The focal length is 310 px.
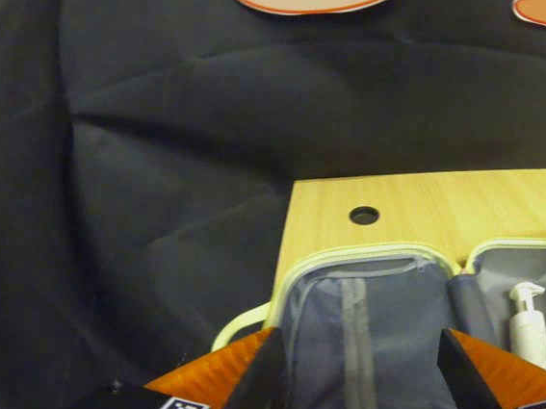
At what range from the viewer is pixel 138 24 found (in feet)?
1.321

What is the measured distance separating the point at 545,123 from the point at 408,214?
352 millimetres

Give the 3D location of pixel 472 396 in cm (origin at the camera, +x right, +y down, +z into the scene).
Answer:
(6.5, 8.0, 7.3)

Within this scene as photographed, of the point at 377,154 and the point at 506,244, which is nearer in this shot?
the point at 506,244

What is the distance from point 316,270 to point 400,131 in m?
0.326

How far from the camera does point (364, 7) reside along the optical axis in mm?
347

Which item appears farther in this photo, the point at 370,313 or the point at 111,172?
the point at 111,172

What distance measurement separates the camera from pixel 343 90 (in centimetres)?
46.8

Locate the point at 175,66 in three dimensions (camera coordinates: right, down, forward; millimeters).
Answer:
(-180, -256, 458)

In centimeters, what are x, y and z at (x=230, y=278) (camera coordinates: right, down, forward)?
(-11.0, 20.1, 73.1)

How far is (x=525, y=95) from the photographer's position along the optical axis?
0.380 m

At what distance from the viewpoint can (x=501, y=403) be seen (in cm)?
5.7

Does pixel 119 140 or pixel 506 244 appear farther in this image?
pixel 119 140

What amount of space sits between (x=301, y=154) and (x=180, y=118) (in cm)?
24.6

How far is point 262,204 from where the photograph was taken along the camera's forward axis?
27.02 inches

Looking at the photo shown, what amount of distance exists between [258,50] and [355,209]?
0.362m

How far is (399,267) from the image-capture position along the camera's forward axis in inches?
15.24

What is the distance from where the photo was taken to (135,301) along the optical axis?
673mm

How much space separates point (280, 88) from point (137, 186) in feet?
1.177

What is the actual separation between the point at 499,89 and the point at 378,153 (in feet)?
0.893

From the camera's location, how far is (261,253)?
733mm

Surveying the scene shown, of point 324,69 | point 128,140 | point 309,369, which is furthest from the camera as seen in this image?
point 128,140

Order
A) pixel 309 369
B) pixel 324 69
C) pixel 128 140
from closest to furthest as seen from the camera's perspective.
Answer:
pixel 309 369 < pixel 324 69 < pixel 128 140
